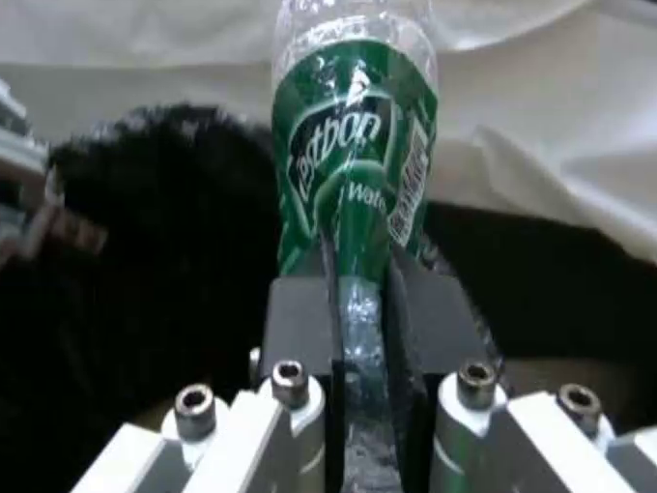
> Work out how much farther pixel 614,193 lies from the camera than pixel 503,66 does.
7.4 cm.
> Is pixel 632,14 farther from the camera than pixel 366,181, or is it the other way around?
Pixel 632,14.
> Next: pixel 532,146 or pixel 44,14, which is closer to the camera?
Pixel 44,14.
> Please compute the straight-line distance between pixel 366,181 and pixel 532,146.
40.7 cm.
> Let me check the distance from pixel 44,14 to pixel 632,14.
56.2 cm.
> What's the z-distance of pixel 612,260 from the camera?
59.5 cm.
